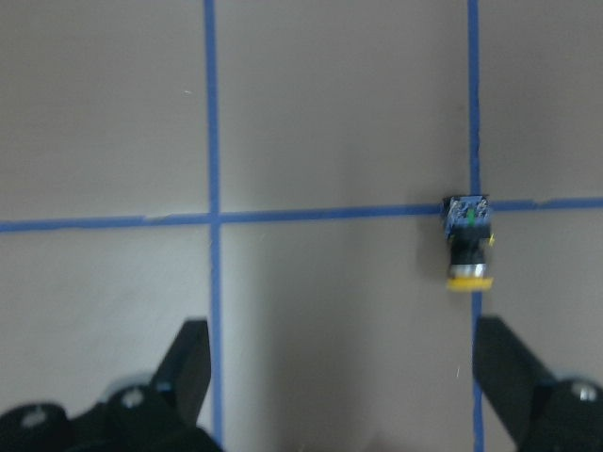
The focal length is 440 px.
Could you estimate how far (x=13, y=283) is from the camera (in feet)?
1.286

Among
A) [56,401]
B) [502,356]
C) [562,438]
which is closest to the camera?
[562,438]

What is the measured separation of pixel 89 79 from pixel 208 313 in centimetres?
24.1

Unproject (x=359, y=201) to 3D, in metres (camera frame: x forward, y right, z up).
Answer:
(0.404, 0.051, 0.025)

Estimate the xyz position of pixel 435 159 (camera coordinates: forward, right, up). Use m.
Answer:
(0.409, 0.123, 0.064)

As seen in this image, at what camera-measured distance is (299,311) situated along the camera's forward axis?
0.396 metres

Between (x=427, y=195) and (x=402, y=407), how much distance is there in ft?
0.636

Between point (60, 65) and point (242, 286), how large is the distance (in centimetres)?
26.4

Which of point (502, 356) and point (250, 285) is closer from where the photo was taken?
point (502, 356)

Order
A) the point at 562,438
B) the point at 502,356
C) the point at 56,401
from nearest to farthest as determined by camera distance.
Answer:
the point at 562,438 → the point at 502,356 → the point at 56,401

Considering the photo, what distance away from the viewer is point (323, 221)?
1.318 ft

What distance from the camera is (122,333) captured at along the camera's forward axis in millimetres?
392

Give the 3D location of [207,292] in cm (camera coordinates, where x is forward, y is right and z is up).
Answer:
(39.5, -8.7, -5.9)

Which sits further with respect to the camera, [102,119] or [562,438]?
[102,119]

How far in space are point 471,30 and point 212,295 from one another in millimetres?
349

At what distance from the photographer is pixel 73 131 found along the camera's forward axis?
15.72 inches

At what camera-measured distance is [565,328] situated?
15.80 inches

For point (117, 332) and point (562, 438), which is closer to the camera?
point (562, 438)

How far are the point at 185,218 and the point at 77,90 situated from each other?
154mm

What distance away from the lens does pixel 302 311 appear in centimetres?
39.7

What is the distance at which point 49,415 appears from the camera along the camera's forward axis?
9.2cm

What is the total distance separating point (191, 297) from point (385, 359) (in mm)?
184

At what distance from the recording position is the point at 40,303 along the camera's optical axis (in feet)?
1.284
